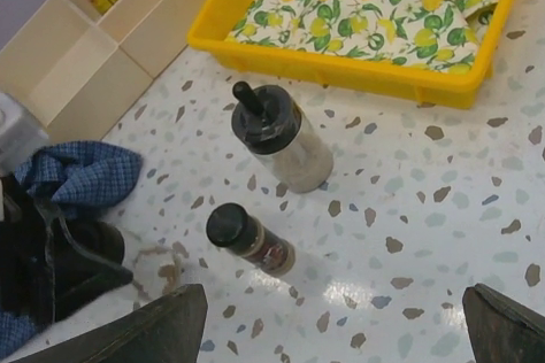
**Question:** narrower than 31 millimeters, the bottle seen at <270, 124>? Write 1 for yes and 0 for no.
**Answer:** 0

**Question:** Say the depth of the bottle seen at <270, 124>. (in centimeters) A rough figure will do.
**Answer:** About 40 centimeters from the camera.

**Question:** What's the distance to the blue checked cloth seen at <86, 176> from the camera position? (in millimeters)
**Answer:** Roughly 545 millimeters from the viewpoint.

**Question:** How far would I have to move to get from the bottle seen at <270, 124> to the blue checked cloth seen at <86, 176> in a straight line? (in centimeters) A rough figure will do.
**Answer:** Roughly 29 centimeters in a straight line.

